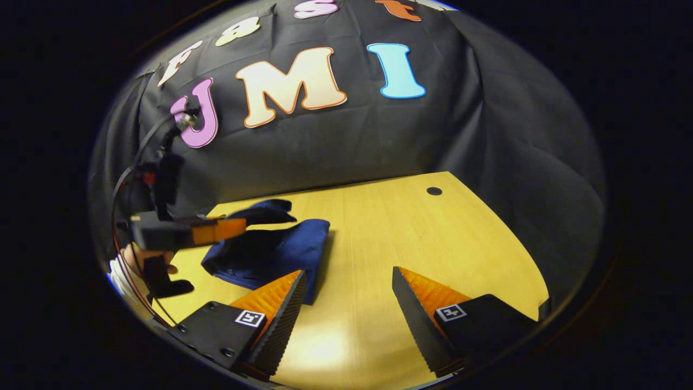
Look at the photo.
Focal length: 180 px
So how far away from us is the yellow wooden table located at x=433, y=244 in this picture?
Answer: Somewhere near 36.3 cm.
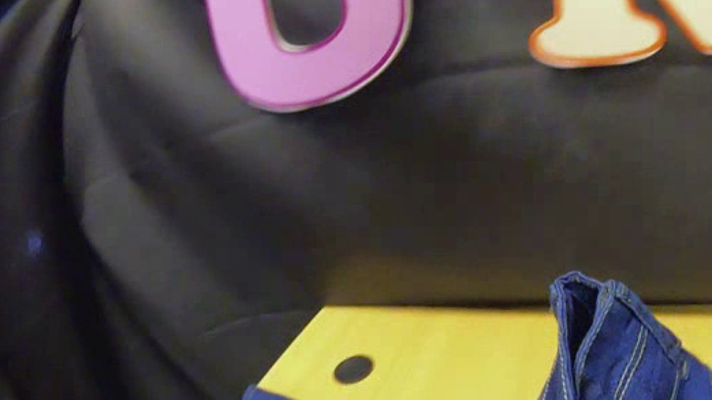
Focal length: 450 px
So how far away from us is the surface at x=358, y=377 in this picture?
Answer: Somewhere near 33.0 cm.
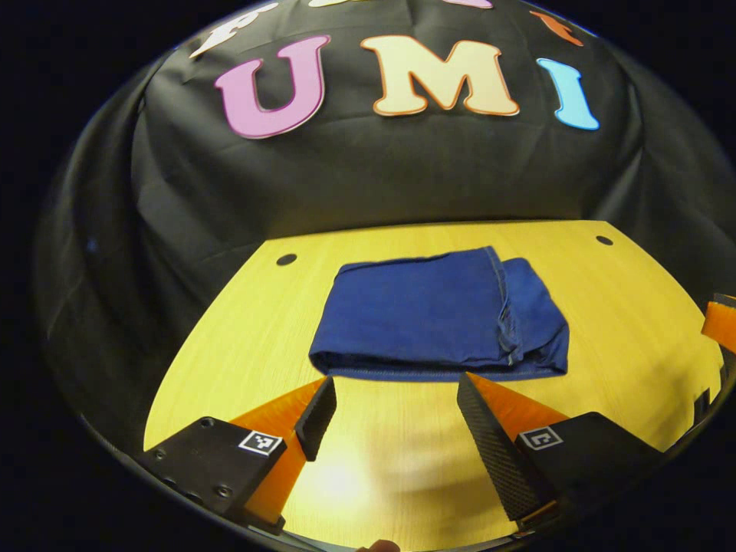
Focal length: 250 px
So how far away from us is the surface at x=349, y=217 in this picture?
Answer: Somewhere near 53.9 cm.
